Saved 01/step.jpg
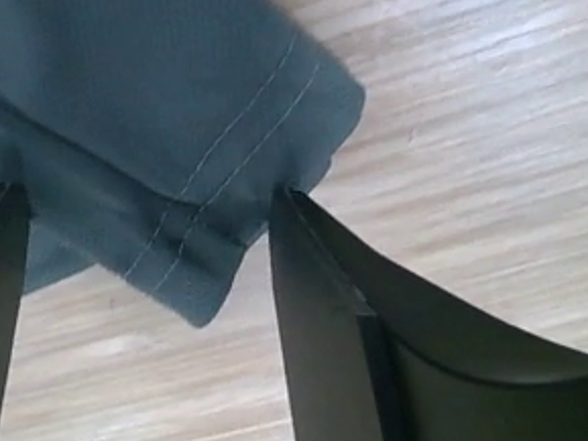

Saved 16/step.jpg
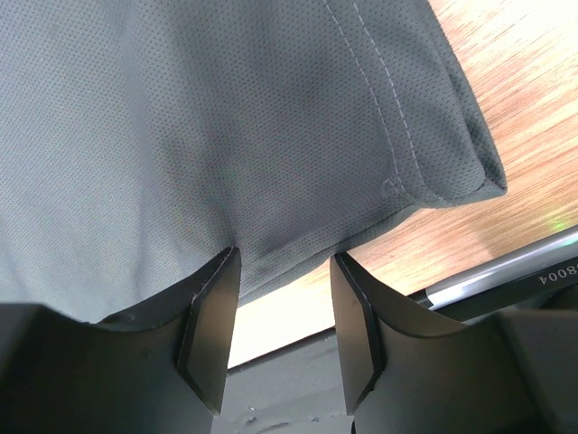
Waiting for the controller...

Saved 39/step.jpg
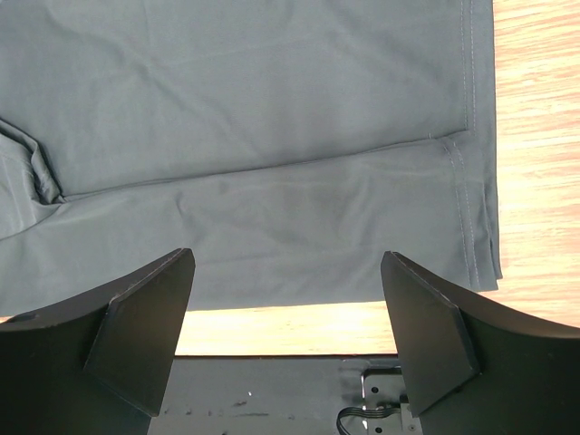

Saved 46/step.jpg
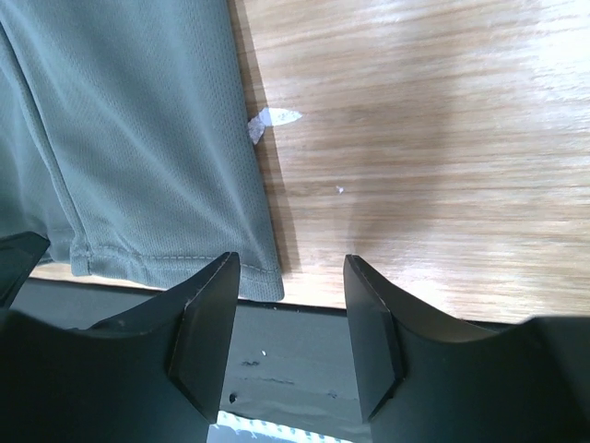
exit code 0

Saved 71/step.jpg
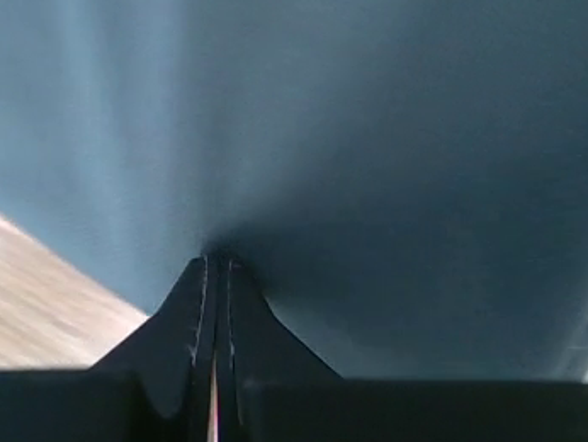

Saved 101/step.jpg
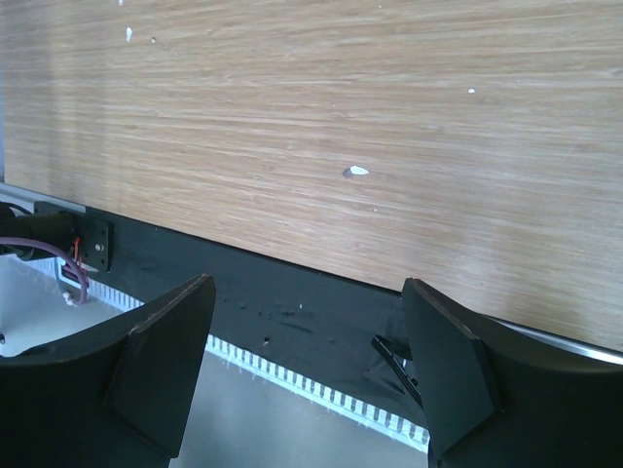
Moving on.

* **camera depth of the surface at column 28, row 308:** 656 mm
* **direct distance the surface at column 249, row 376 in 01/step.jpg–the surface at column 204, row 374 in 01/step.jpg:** 10 mm
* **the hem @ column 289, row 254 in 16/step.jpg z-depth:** 146 mm
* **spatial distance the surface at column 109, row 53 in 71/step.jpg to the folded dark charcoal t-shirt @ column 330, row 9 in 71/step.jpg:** 59 mm
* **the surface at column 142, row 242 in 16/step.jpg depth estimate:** 163 mm
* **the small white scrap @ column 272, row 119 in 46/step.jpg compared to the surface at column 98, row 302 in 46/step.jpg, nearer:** the small white scrap @ column 272, row 119 in 46/step.jpg
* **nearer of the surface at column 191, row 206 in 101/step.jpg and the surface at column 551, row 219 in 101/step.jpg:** the surface at column 551, row 219 in 101/step.jpg
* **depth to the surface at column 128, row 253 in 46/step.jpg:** 207 mm
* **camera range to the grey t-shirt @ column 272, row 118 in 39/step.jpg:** 291 mm
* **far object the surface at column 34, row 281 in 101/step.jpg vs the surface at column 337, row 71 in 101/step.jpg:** the surface at column 34, row 281 in 101/step.jpg
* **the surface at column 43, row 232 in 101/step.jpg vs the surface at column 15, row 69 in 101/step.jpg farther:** the surface at column 15, row 69 in 101/step.jpg
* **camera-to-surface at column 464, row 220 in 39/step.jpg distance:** 275 mm
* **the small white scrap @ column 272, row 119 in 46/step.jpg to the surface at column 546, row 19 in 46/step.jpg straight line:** 86 mm
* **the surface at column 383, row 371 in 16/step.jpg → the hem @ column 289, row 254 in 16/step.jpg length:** 80 mm
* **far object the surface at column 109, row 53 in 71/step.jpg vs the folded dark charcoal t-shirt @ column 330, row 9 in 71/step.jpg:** the surface at column 109, row 53 in 71/step.jpg
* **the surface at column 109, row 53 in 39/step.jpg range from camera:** 308 mm
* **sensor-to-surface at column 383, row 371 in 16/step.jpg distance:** 69 mm
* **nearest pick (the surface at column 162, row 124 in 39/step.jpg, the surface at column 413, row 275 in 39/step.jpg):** the surface at column 413, row 275 in 39/step.jpg
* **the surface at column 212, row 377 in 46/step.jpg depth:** 107 mm
